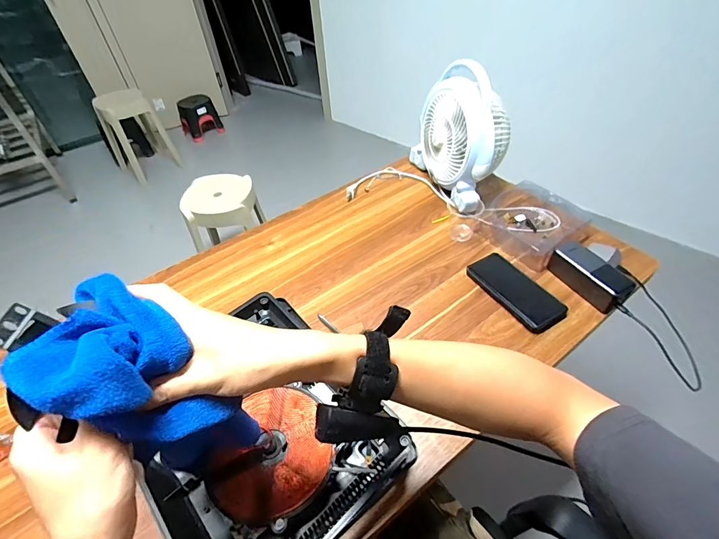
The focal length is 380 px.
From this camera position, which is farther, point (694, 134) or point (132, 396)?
point (694, 134)

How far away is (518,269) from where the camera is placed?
716 mm

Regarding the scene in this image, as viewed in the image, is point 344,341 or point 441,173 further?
point 441,173

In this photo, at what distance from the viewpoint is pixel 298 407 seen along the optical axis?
0.499 meters

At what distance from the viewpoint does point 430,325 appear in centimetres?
63.8

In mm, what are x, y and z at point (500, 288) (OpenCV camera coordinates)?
(247, 32, 668)

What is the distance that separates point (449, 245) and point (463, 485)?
46.4 cm

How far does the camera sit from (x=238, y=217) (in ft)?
4.695

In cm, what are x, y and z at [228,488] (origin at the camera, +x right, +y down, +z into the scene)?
(-15.0, 25.1, 43.7)

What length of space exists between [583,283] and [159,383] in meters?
0.651

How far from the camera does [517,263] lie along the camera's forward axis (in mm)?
723

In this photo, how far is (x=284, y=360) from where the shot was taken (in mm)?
293

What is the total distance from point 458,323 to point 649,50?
2.135ft

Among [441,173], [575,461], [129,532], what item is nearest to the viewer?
[129,532]

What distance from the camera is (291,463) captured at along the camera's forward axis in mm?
456

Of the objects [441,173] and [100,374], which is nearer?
[100,374]

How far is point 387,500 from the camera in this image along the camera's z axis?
0.473 metres

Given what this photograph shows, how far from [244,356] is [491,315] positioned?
0.472 m

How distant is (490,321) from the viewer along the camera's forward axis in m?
0.639

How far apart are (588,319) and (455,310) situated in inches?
8.75

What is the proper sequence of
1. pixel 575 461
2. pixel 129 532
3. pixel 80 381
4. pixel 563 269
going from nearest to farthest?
1. pixel 80 381
2. pixel 129 532
3. pixel 575 461
4. pixel 563 269

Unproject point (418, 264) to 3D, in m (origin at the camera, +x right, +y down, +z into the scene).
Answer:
(0.115, -0.010, 0.744)

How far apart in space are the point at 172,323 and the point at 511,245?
636 mm
